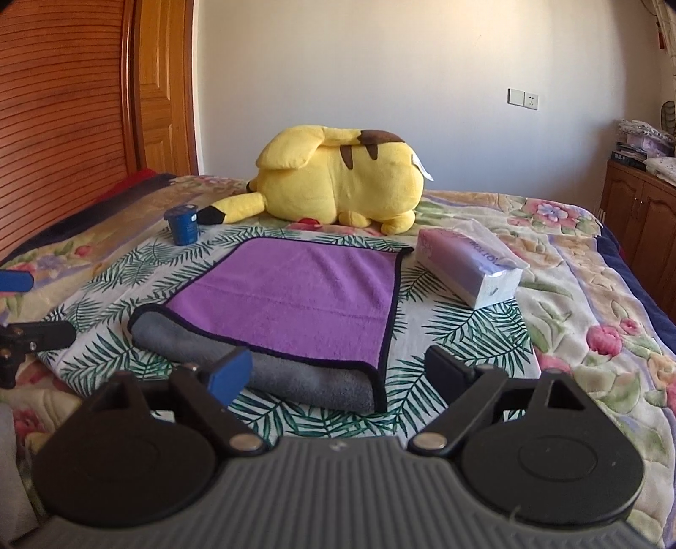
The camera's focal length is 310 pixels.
**how far behind the point at (327, 164), depth-wise, is the point at (150, 156)? Reply in plain English.**
0.74 m, approximately.

**What's the distance between the point at (327, 164) and the point at (583, 186)? Reply in plain English.**
Around 1.51 m.

**What's the camera depth reading for the point at (355, 191)? Reply in plain English.**
0.63 m, roughly.

**Can you tell me whether the point at (583, 186) or the point at (301, 274) is closer to the camera? Reply in plain English.**
The point at (301, 274) is the nearer one.

**Tell me how far into the scene the point at (287, 91) sits, measured from the camera. Reply in plain English.**
Roughly 1.47 m.

